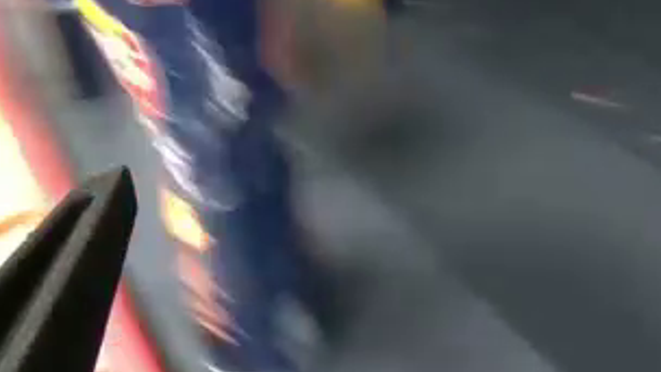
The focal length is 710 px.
Does the gap between the lens and pixel x=148, y=253 exceed 30 centimeters? (Y/N) Y
What's the distance from my viewpoint to pixel x=444, y=262? (Unit: centimeters) About 36.9 centimeters
Report the depth value at pixel x=631, y=118. (Unit: centimeters) About 42.1 centimeters
Distance of pixel x=166, y=16 relative to pixel x=572, y=94? (Unit: centimeters) About 32.0 centimeters
How far is pixel x=196, y=53 from where the picture was taken? (Unit: centimeters) About 22.3 centimeters
Depth of pixel x=166, y=16 from the viewer? (Unit: centimeters) About 21.5 centimeters
Any idea how far pixel x=631, y=118 is from pixel x=148, y=253? (Unit: centimeters) About 29.3 centimeters
Where along the depth axis is pixel x=572, y=94, counting from the camera? (Unit: centimeters) About 45.9 centimeters
